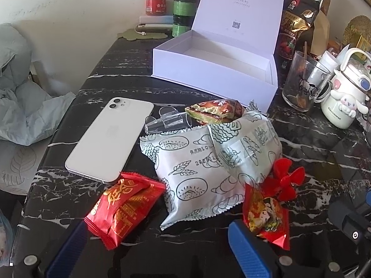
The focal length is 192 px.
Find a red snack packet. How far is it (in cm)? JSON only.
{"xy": [124, 209], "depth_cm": 15.7}
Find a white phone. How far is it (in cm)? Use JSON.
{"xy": [110, 142], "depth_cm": 22.7}
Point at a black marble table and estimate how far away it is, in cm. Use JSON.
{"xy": [152, 265], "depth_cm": 15.4}
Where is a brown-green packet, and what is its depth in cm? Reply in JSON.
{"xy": [215, 111], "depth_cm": 21.3}
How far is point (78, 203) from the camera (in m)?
0.187
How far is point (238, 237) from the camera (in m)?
0.096
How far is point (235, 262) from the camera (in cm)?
15.4
